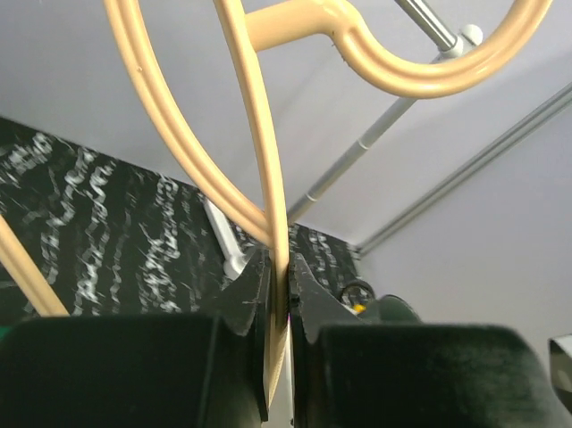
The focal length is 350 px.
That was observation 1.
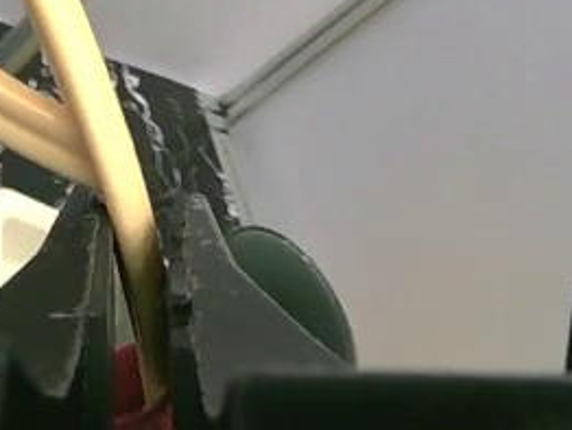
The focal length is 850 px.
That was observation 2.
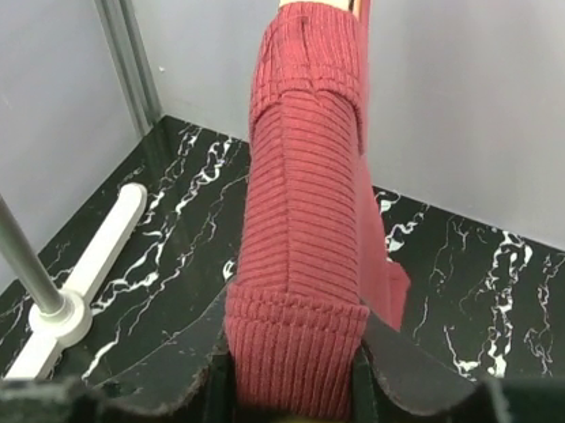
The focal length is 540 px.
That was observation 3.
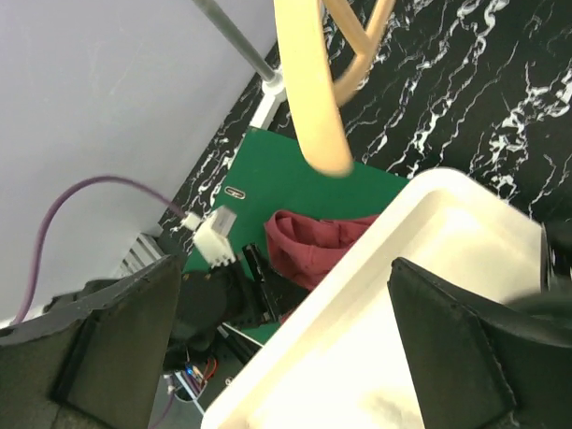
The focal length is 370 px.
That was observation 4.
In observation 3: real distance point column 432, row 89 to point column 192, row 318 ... 35.1 centimetres
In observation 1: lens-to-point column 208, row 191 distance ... 10.8 centimetres
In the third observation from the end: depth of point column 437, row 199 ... 97.4 centimetres
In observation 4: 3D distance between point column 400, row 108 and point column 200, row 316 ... 43.8 centimetres
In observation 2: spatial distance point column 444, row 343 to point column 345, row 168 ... 23.4 centimetres
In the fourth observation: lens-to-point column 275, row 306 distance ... 44.0 centimetres
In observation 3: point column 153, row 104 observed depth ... 75.8 centimetres
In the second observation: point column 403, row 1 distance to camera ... 103.0 centimetres
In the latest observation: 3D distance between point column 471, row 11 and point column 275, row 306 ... 53.2 centimetres
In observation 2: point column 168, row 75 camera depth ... 106.9 centimetres
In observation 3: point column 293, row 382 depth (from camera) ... 8.6 centimetres
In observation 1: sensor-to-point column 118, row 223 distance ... 63.0 centimetres
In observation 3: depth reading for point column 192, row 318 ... 57.8 centimetres
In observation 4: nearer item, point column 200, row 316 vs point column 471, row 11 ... Point column 200, row 316
